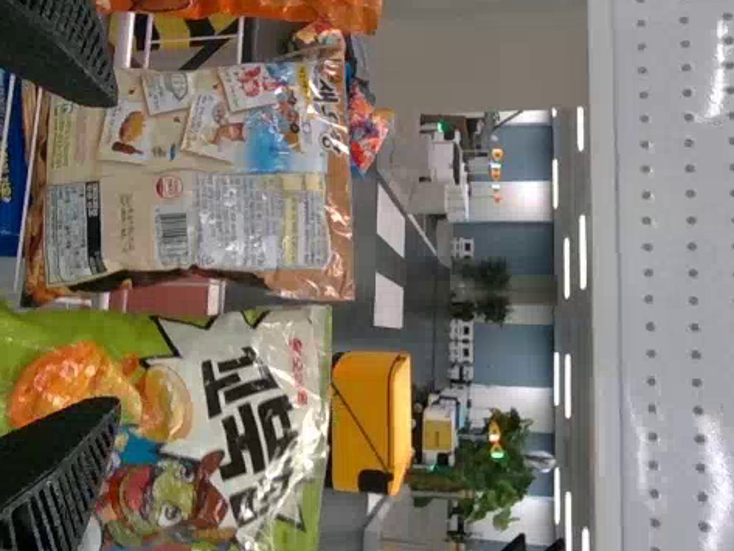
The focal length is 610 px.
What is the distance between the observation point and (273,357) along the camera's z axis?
0.387 m

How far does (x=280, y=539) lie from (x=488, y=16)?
1.622 m

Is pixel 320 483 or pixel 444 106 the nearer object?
pixel 320 483

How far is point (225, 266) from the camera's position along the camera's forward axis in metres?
0.364

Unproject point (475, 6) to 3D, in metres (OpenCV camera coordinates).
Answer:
(0.295, -0.734, 1.635)

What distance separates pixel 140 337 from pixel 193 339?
30 mm

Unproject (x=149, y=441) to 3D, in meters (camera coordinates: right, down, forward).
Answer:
(-0.119, 0.091, 0.336)

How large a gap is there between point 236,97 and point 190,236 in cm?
9.2

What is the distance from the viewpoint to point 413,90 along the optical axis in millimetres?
2160

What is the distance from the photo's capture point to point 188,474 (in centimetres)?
34.1

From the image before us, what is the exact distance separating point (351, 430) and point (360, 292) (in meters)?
2.263

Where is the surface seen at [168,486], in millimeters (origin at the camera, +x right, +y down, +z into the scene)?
(-109, 115, 336)

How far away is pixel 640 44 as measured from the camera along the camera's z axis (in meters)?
0.371

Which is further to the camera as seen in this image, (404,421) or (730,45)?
(404,421)

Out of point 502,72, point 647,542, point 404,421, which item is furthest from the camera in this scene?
point 404,421

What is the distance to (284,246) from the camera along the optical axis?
1.231 ft

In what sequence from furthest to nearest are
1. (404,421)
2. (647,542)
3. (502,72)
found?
(404,421)
(502,72)
(647,542)

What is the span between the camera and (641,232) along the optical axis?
36.1cm

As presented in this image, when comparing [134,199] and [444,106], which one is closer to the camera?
[134,199]

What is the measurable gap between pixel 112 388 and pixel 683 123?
0.364 m

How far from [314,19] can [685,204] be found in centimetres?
27.0

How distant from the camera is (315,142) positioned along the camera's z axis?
38.7 centimetres

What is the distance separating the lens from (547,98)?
2.163 meters
